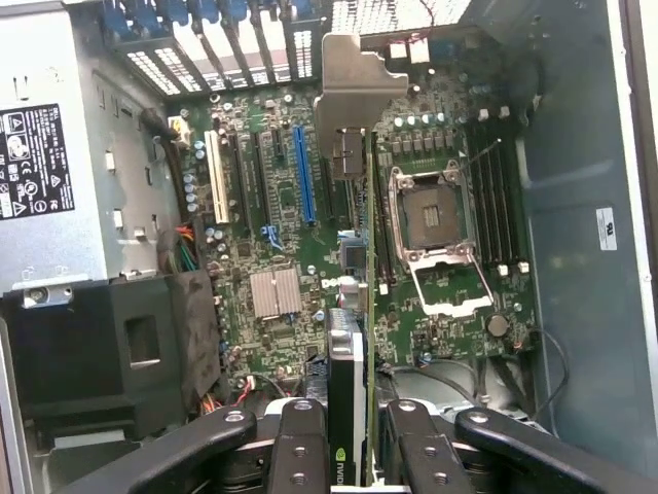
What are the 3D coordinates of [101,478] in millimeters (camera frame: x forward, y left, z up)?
(74, 42, -42)

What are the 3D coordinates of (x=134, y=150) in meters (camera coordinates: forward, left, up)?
(0.307, 0.148, 0.077)

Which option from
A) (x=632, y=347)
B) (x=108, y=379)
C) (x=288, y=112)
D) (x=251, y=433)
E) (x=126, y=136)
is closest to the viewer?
(x=251, y=433)

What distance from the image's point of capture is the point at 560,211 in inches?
13.31

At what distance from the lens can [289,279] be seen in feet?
1.26

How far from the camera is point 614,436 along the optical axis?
30.0cm

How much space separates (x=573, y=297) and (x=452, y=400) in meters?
0.15

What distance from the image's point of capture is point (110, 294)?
0.788ft

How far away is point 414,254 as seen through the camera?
386 mm

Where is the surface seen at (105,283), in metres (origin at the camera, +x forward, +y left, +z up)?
(0.241, 0.134, -0.019)

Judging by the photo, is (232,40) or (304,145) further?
(304,145)

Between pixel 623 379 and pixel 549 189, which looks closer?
pixel 623 379

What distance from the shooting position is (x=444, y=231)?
1.281 feet

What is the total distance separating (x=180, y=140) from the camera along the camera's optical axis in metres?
0.36

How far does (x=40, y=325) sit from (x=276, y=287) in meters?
0.19

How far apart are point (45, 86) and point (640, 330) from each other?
399mm

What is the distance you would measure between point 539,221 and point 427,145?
4.94 inches

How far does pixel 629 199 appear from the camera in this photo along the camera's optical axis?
0.812ft

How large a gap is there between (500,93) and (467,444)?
37.7 cm

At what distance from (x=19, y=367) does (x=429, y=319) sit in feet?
1.06

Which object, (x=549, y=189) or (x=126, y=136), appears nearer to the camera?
(x=126, y=136)

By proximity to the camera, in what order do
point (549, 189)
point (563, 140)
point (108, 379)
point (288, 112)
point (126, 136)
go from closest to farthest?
point (108, 379) → point (126, 136) → point (563, 140) → point (549, 189) → point (288, 112)

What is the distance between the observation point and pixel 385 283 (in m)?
0.38
